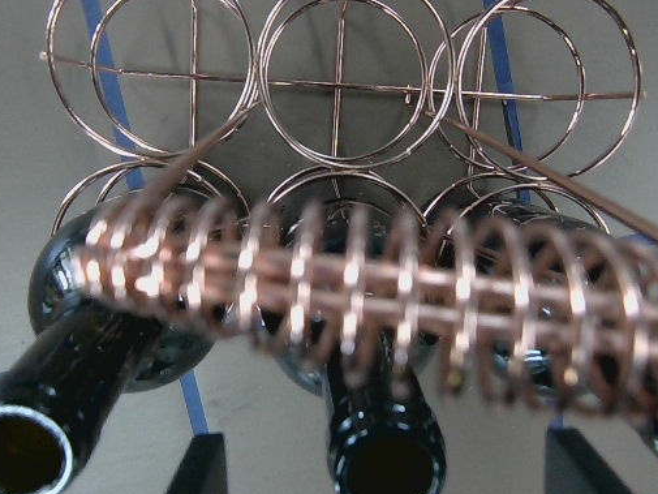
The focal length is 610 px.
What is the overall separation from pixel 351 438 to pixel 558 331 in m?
0.054

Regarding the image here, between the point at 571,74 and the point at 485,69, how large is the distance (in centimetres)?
5.6

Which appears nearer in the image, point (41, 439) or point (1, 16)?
point (41, 439)

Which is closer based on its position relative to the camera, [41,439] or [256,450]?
[41,439]

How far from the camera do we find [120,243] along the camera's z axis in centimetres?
15.8

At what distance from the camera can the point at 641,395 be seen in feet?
0.473

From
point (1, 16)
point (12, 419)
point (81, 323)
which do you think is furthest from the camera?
point (1, 16)

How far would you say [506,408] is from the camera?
422 millimetres

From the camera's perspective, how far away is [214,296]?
148 mm

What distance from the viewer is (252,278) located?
0.469 feet

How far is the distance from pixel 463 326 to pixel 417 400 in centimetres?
2.4

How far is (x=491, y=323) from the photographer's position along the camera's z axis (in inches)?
5.47

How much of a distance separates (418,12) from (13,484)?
1.071 feet

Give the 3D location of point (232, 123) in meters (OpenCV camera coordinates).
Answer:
(-0.051, -0.066, 0.321)

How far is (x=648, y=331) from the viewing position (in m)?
0.136

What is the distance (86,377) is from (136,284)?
0.025 m

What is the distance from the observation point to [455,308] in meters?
0.139

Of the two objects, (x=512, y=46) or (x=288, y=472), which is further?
(x=288, y=472)

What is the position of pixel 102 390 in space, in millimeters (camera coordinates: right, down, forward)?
(-56, 35, 151)

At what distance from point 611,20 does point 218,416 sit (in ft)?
1.184

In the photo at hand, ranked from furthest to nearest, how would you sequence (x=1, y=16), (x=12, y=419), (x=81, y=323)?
(x=1, y=16)
(x=81, y=323)
(x=12, y=419)

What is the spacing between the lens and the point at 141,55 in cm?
36.4

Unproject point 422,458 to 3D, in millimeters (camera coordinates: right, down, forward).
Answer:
(22, 49, 142)
